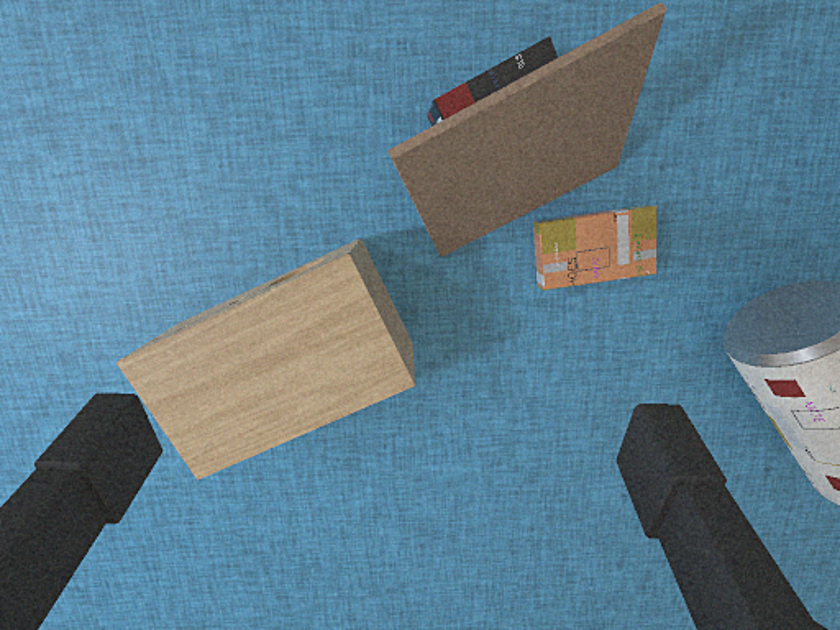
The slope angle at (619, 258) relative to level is 0 deg.
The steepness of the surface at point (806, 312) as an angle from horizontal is 90 deg.
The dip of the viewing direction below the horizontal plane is 74 deg.
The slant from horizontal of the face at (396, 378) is 0 deg.
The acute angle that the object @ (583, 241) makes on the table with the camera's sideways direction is 8 deg.
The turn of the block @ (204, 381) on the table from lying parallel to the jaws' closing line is 25 deg.
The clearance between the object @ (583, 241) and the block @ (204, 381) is 8.0 cm.
